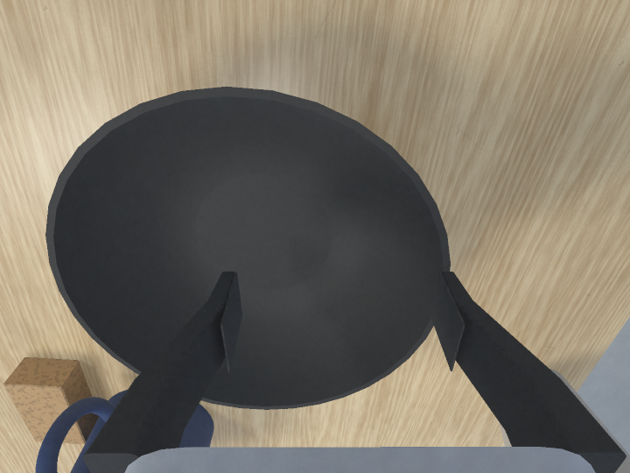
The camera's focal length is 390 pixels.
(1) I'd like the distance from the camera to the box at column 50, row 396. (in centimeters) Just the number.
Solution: 25.5
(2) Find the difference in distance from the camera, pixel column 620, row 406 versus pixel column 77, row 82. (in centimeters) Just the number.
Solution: 114.8
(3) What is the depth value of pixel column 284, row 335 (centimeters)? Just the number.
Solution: 23.1
